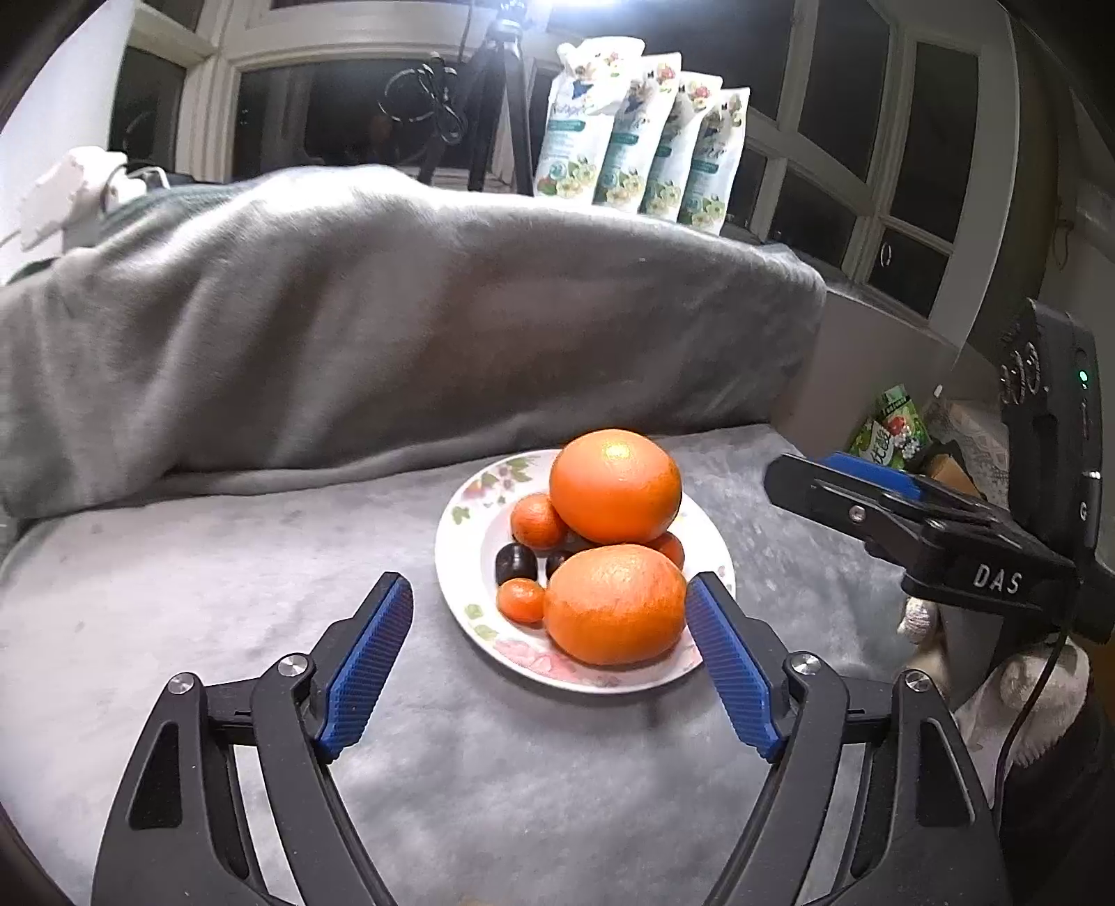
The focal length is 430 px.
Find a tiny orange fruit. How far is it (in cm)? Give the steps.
Location: (536, 523)
Edges: (521, 499), (550, 548)
Span in pixels = √((550 - 521)² + (548 - 499)²) = 57 px
Actual span ≈ 3.5 cm
Depth = focal length · actual span / span in pixels = 430 · 3.5 / 57 = 26.4 cm
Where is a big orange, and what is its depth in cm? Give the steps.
Location: (613, 482)
Edges: (549, 486), (681, 486)
Span in pixels = 681 - 549 = 132 px
Actual span ≈ 7.1 cm
Depth = focal length · actual span / span in pixels = 430 · 7.1 / 132 = 23.1 cm
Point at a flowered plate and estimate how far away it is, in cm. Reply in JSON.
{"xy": [474, 527], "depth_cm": 25.3}
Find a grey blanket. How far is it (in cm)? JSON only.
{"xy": [277, 341], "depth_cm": 22.1}
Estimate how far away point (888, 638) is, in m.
0.23
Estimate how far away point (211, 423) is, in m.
0.23
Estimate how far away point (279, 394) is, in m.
0.25
